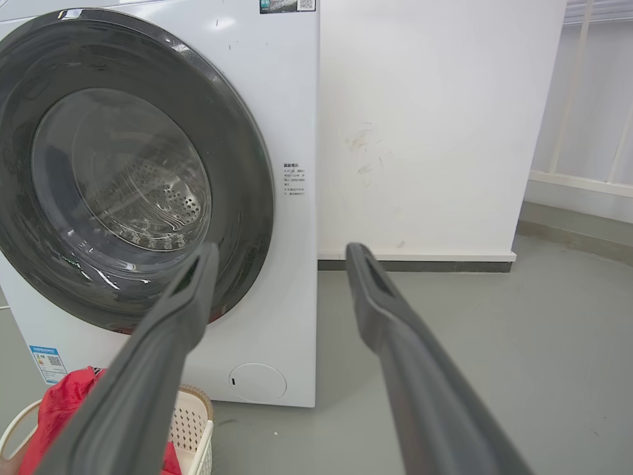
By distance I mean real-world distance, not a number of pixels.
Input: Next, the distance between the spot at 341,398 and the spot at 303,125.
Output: 57.6 centimeters
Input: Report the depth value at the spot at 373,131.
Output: 100.8 centimeters
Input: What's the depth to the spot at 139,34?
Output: 34.7 centimeters
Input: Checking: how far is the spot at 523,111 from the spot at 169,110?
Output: 97.8 centimeters
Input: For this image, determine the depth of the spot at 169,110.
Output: 40.0 centimeters
